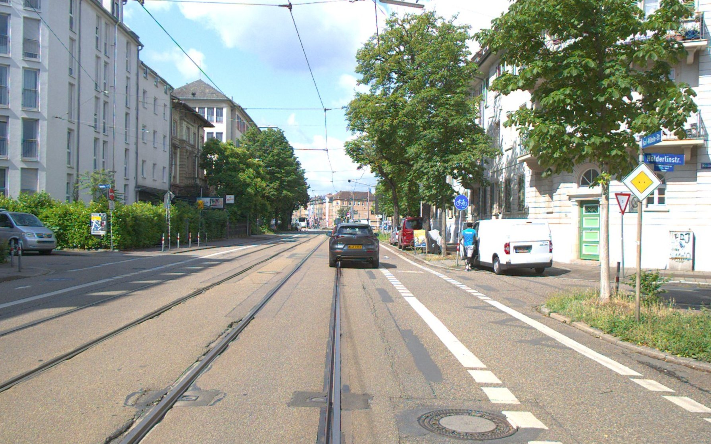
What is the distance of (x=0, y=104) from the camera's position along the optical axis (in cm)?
3651

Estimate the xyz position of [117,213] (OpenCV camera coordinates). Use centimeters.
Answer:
(-1188, -38, 3195)

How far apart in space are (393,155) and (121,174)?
23.7 meters

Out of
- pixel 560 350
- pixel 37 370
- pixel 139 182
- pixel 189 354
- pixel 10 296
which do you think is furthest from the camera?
pixel 139 182

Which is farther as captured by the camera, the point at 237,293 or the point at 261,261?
the point at 261,261

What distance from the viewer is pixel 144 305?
11760mm

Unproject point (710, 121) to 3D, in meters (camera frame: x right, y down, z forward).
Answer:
(12.67, -3.44, 22.87)

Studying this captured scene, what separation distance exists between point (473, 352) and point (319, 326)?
267 centimetres

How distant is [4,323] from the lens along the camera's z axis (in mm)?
9592

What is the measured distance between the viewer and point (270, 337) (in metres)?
8.60

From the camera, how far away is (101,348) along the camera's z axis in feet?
25.4

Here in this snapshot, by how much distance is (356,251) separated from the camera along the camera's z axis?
855 inches

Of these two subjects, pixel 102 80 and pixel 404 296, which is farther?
pixel 102 80

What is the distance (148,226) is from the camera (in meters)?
34.2

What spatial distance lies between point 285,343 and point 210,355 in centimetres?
102

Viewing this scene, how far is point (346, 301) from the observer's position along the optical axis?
504 inches

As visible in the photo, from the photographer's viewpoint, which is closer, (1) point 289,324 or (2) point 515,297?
(1) point 289,324

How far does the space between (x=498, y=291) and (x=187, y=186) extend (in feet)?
169

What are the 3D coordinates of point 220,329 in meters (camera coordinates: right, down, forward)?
(-1.93, 1.47, 9.19)

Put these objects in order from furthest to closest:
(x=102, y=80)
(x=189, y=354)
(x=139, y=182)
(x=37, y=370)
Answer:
(x=139, y=182)
(x=102, y=80)
(x=189, y=354)
(x=37, y=370)

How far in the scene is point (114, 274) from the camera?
62.1 ft

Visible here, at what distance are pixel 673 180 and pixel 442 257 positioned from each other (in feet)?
33.7

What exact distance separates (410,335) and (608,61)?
20.9ft
